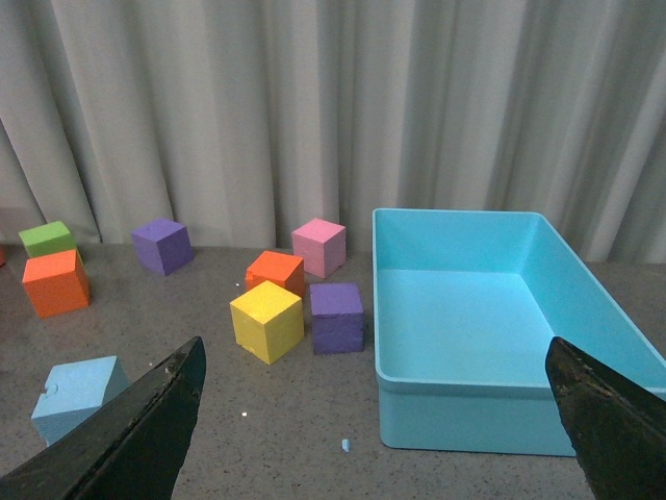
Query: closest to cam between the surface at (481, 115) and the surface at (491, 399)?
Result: The surface at (491, 399) is the nearer one.
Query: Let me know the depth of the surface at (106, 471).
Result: Around 64 millimeters.
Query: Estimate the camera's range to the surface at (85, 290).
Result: 585 millimeters, roughly.
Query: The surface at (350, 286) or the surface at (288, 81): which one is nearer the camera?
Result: Should be the surface at (350, 286).
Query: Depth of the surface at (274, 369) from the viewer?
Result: 470 millimeters, roughly.
